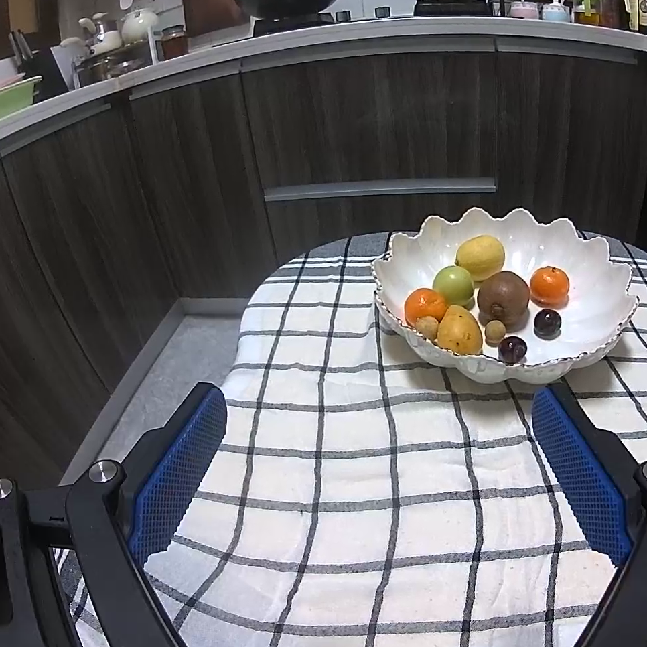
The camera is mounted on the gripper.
If you measured from the camera, would the checked cloth or the kiwi be closer?
Answer: The checked cloth.
If you measured from the camera, would the lemon near 482,256 or the white scalloped bowl be closer?
Answer: The white scalloped bowl.
I'm about to grab the kiwi. How wide is it, in meters? A rough figure will do.
Answer: 0.05 metres.
